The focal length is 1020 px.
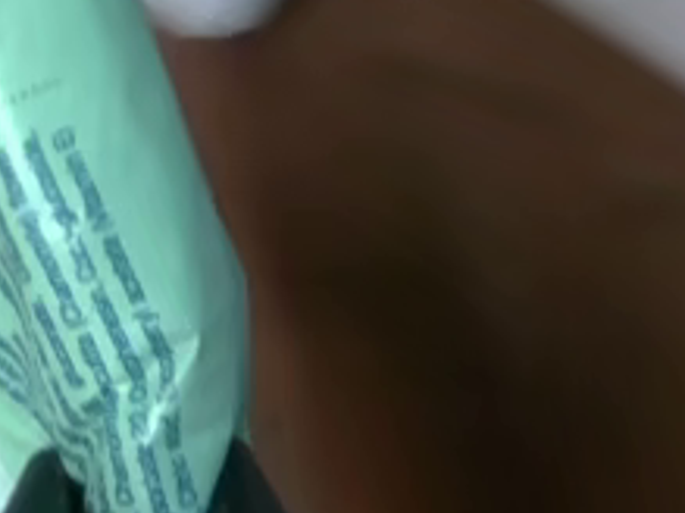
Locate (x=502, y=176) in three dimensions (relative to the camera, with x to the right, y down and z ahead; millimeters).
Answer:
(73, -39, 511)

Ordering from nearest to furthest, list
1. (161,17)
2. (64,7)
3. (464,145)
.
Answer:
(64,7)
(161,17)
(464,145)

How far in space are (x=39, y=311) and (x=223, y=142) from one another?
1.293 feet

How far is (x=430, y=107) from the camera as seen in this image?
1.680 feet

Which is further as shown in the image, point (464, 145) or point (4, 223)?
point (464, 145)

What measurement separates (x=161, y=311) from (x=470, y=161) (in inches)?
17.40

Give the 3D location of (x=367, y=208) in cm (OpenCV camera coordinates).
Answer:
(0.9, -2.3, 47.9)

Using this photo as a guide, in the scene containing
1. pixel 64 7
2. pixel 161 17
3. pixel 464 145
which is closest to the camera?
pixel 64 7

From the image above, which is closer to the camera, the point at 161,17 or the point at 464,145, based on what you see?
the point at 161,17

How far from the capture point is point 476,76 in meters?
0.53

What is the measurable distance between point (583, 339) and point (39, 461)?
42.8 centimetres

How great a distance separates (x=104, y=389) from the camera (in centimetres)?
7.7

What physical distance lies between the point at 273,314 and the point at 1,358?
36.0cm

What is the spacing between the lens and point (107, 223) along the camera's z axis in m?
0.07

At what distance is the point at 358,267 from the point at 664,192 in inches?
6.79

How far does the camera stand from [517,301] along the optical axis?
48.9 centimetres

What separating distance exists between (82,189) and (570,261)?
0.45 meters

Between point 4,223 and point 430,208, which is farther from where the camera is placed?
point 430,208

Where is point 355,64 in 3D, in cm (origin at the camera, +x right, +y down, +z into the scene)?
(0.5, -9.5, 50.7)

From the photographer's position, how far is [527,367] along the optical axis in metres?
0.48

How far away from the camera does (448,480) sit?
44.3cm

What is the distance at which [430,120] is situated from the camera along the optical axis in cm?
51.0

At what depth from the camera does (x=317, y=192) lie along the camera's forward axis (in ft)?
1.55
